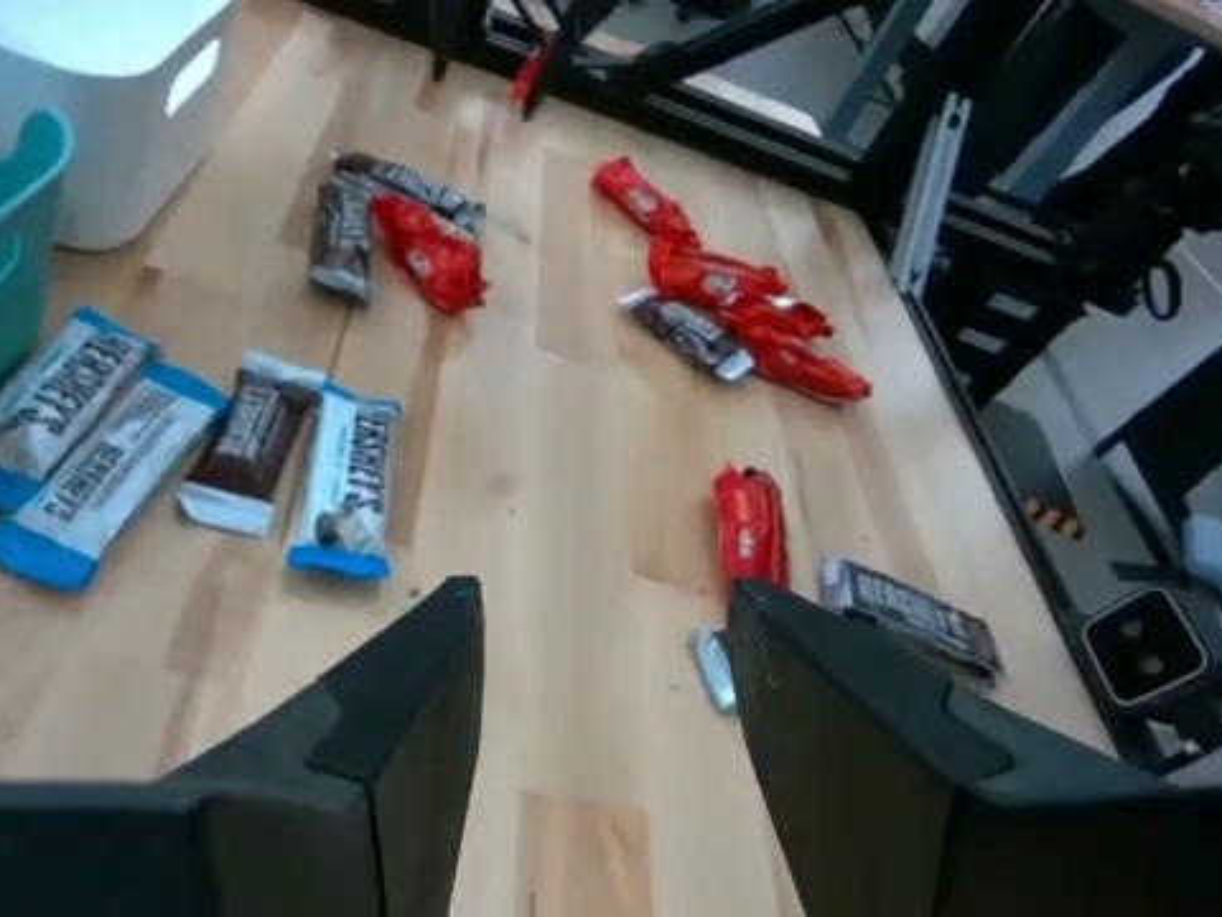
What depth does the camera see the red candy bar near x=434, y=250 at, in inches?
roughly 15 inches
